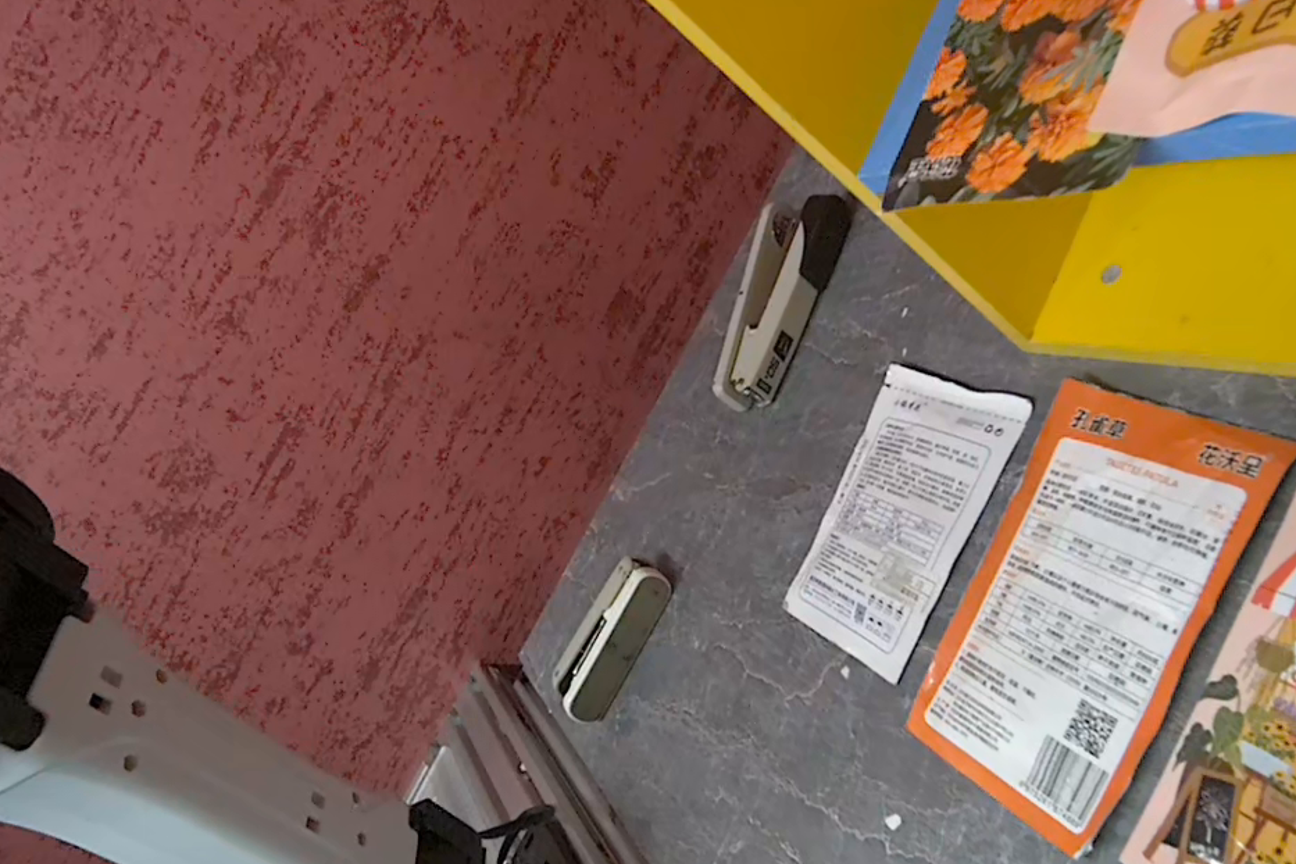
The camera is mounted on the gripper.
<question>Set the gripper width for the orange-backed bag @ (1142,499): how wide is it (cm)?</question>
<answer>9.8 cm</answer>
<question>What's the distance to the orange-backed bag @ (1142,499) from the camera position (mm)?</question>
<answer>393 mm</answer>
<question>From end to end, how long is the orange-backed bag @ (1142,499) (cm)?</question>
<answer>16.9 cm</answer>
